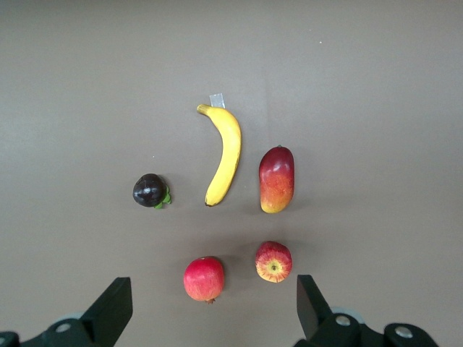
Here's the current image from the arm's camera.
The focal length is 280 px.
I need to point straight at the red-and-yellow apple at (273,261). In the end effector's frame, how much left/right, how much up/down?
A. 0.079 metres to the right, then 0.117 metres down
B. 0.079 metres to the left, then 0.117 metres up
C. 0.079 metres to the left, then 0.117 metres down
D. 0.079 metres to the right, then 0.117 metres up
A.
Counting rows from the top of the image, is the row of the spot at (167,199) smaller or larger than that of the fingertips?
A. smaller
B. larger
A.
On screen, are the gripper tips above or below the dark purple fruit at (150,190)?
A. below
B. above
A.
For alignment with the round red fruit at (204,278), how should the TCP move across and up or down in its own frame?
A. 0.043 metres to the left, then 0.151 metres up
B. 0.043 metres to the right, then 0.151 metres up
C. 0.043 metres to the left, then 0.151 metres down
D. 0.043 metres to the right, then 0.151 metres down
C.
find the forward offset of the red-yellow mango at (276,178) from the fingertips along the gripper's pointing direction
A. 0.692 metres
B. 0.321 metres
B.
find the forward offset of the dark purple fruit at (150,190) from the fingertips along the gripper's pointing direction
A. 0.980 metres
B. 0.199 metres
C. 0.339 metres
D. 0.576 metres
C.
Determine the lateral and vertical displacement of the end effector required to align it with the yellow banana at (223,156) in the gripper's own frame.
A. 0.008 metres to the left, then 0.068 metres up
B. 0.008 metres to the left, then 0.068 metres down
A.
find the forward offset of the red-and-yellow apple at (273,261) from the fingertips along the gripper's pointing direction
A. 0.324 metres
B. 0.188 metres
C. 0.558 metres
A.
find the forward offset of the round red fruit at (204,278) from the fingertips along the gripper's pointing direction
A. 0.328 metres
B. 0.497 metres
A.
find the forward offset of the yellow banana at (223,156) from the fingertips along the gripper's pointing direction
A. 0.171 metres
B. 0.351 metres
B.
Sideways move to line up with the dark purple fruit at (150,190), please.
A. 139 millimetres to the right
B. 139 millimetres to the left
B.
